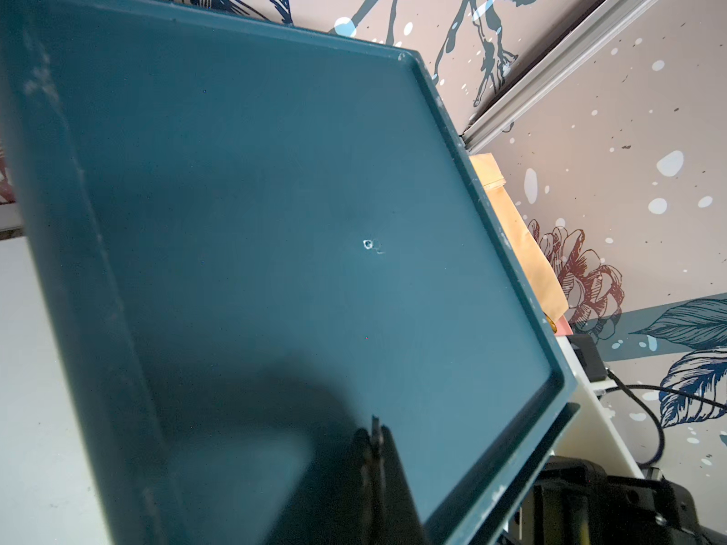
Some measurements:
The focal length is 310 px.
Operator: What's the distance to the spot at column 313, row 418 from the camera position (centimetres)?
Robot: 9.3 centimetres
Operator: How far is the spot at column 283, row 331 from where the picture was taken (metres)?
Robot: 0.096 metres
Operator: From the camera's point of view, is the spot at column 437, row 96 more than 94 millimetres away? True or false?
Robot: True
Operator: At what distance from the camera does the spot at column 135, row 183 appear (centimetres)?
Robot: 8.7 centimetres
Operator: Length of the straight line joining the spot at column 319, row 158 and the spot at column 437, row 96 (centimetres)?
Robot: 10.0 centimetres
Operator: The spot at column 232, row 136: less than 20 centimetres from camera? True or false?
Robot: True
